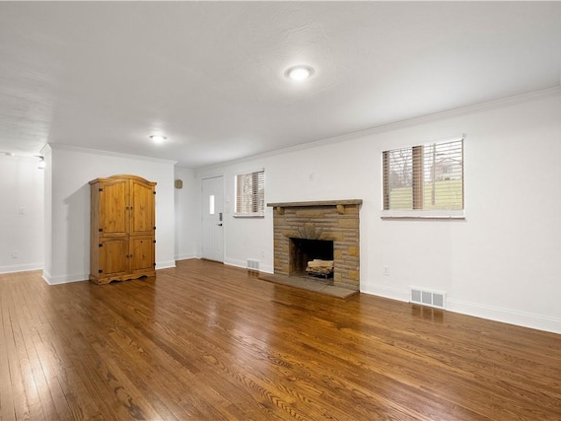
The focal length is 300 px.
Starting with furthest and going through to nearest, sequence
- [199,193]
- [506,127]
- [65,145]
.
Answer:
[199,193] > [65,145] > [506,127]

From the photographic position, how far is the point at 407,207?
401cm

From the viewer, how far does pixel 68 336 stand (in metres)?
2.76

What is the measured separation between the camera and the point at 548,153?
3020 millimetres

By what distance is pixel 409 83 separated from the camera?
110 inches

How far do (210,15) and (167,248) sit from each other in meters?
5.44

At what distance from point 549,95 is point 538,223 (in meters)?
1.28

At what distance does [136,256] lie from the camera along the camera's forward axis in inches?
211

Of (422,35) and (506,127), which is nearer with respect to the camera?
(422,35)

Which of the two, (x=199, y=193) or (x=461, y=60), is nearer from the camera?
(x=461, y=60)

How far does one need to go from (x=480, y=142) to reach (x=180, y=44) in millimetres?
3266

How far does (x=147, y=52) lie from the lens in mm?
2195

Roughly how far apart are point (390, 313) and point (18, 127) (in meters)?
5.41

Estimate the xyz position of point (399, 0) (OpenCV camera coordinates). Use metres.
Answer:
(0.68, -1.20, 1.71)

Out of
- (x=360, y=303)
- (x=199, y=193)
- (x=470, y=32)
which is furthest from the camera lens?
(x=199, y=193)

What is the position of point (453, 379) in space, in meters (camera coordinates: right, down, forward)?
(1.21, 1.19, 2.13)

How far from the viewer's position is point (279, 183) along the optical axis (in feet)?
18.6

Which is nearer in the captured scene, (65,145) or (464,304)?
(464,304)

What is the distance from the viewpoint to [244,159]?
20.9 feet

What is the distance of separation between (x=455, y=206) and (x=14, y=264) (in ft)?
26.0

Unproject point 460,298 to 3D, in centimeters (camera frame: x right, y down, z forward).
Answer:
(211, 103, 354)

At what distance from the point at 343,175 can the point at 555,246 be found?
2567 mm

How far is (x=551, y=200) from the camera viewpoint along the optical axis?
118 inches
